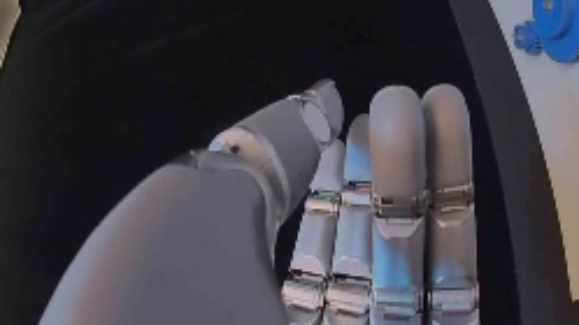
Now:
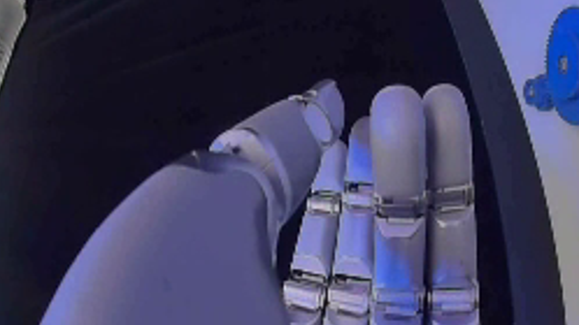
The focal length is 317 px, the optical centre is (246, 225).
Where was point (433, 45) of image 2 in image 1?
[427, 16]
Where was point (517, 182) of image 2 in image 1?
[512, 131]
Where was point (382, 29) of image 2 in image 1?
[376, 0]
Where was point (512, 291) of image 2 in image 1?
[513, 240]
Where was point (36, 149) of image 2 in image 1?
[35, 140]
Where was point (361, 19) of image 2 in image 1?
out of view
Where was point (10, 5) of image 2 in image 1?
[4, 0]
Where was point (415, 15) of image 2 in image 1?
out of view
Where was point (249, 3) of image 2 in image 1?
out of view
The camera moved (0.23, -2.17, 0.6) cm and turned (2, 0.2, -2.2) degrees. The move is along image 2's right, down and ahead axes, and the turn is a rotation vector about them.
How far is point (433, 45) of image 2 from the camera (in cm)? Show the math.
Same point in image 1: (427, 16)
Lens distortion: too large to triangulate
Depth ≈ 62.6 cm
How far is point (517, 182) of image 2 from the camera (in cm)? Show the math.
Same point in image 1: (512, 131)
Lens distortion: too large to triangulate
Depth ≈ 23.3 cm
